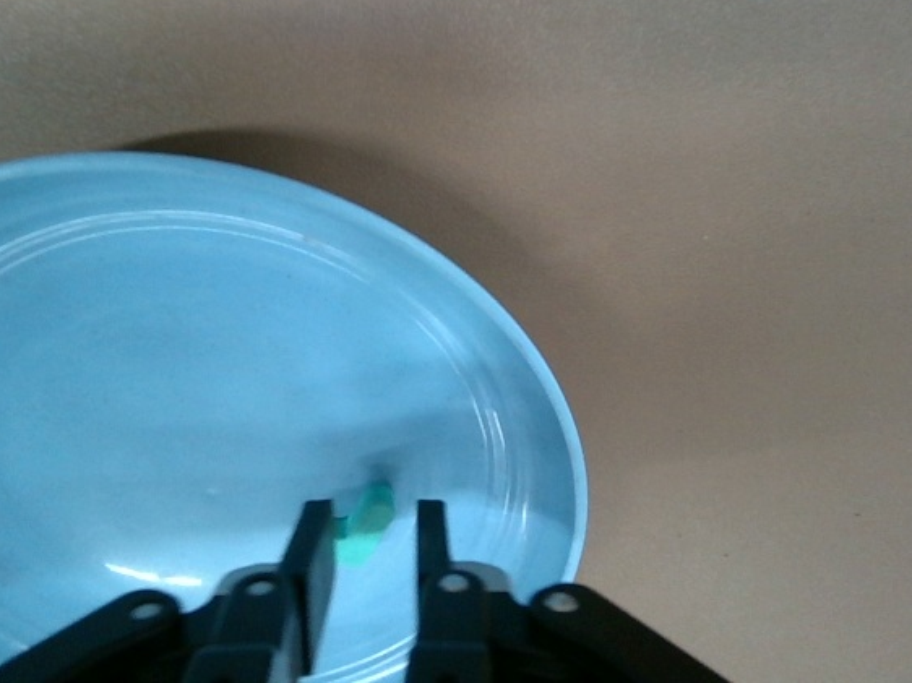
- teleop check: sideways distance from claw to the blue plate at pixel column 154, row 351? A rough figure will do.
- left by 0.05 meters
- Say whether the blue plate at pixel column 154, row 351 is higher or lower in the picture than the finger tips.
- higher
